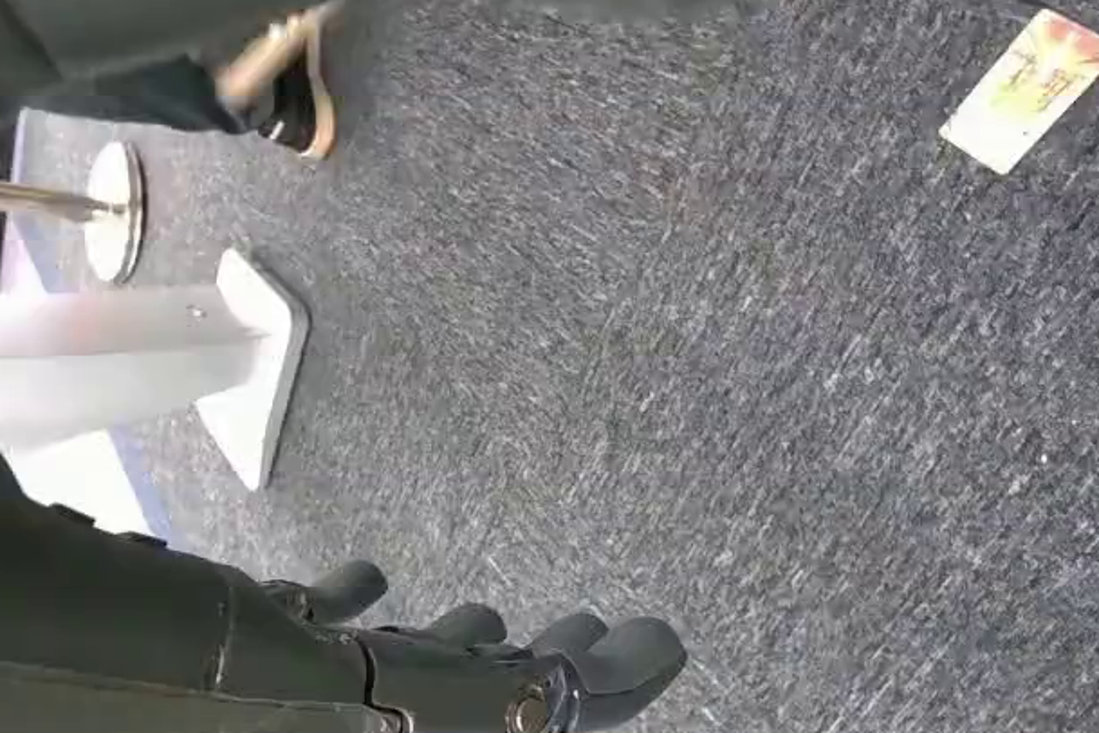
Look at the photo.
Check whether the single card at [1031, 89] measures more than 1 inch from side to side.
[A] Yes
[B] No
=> A
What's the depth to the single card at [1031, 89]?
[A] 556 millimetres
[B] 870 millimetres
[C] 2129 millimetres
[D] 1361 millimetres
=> A
